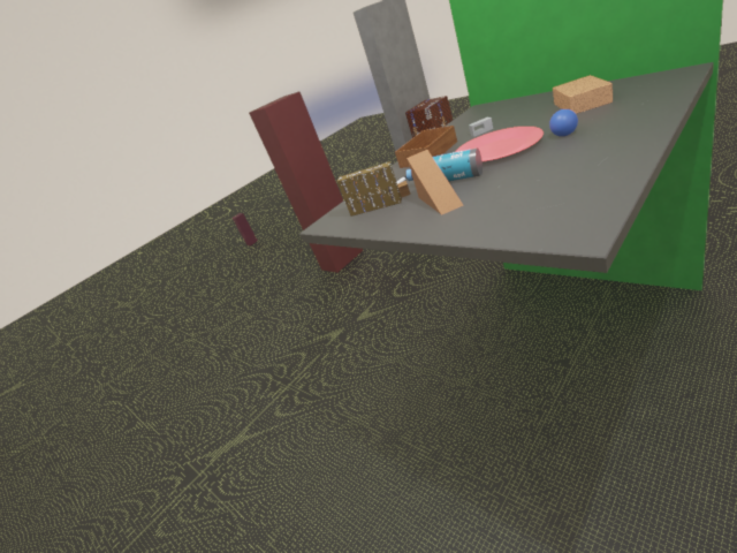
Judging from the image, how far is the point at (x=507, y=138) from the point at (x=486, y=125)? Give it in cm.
15
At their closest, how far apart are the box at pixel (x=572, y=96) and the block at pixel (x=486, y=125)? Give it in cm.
20
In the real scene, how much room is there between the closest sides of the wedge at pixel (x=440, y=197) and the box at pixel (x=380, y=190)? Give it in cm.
5
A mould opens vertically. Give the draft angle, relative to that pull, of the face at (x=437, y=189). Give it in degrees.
54
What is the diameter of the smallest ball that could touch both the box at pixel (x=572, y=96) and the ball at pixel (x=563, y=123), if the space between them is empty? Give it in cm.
13
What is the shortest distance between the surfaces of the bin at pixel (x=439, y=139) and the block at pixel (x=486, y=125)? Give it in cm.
5
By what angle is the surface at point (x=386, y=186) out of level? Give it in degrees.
90
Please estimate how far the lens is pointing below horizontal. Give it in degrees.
29
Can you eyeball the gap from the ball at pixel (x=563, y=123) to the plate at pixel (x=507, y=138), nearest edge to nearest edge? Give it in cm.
2
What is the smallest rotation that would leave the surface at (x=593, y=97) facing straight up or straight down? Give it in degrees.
89
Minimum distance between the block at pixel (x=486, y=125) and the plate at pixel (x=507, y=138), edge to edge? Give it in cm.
8
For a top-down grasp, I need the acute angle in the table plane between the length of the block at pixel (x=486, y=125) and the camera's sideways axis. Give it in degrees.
14
